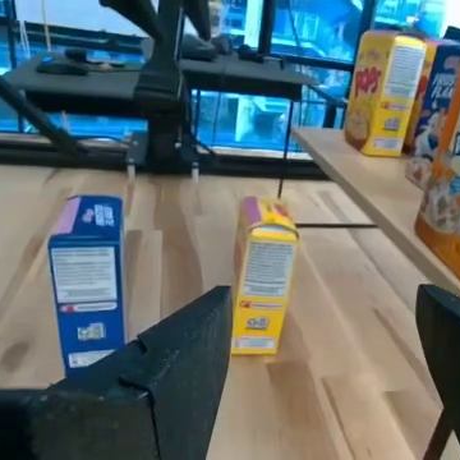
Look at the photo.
Should the TCP slide left or right to align with the blue cereal box at (431, 107)?
[1] left
[2] right
-> [2] right
How far away along the pointing direction is the blue cereal box at (431, 107) from the gripper fingertips?
[1] 65.8 cm
[2] 43.3 cm
[3] 28.5 cm
[4] 18.7 cm
-> [3] 28.5 cm
to get to the orange cereal box at (391, 51), which way does the gripper go and how far on each axis
[1] left 8.9 cm, up 7.8 cm, forward 35.1 cm
[2] left 8.9 cm, down 7.8 cm, forward 35.1 cm
[3] right 8.9 cm, up 7.8 cm, forward 35.1 cm
[4] right 8.9 cm, down 7.8 cm, forward 35.1 cm
-> [3] right 8.9 cm, up 7.8 cm, forward 35.1 cm
In the hand cam, gripper up or down to aim squarely at the blue cereal box at (431, 107)?
[1] down
[2] up
-> [2] up
